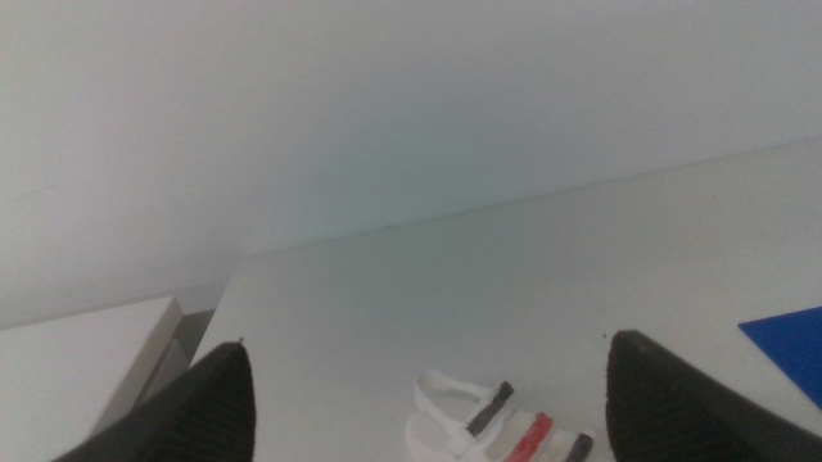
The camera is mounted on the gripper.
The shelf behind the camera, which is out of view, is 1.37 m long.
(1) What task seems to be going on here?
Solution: The gripper seems to be moving in to pick up the white object with black and red bands.
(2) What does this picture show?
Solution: It shows a gripper's two dark fingers on either side of a white item with black and red bands on a pale surface, with a bit of something blue at the right.
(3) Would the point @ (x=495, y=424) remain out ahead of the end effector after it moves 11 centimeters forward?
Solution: Yes.
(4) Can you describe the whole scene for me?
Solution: A pale, flat surface, probably a tabletop, stretches out in front of a plain light wall. Between two dark, blurry gripper fingers at the bottom sits a white object with black and red bands. Part of a blue item shows at the right edge, and there is a white boxy shape at the lower left.
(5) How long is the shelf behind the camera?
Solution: 1.37 m
